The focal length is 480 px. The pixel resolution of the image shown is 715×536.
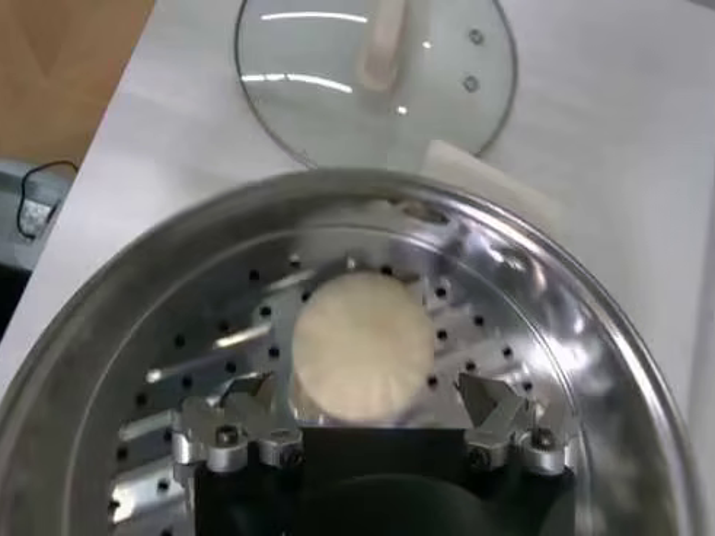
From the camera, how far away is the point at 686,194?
0.495 m

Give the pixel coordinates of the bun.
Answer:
(363, 338)

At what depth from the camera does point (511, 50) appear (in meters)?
0.496

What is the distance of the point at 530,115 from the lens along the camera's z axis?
1.595ft

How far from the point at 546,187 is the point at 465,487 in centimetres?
39.4

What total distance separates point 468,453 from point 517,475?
0.016 metres

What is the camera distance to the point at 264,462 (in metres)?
0.146

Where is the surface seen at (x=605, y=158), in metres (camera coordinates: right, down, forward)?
(0.251, -0.112, 0.489)

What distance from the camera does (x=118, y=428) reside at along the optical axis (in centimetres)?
25.3

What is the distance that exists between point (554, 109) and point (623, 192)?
10.9cm

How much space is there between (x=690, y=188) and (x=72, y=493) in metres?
0.586

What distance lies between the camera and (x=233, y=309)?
0.902ft

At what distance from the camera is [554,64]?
50.2 centimetres

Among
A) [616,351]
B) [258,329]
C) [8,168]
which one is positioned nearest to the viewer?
[616,351]

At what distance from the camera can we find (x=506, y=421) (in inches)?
6.53

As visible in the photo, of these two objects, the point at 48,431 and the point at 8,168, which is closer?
the point at 48,431

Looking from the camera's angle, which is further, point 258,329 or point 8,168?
point 8,168

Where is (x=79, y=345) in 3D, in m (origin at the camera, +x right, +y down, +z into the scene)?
(-0.126, 0.035, 0.211)
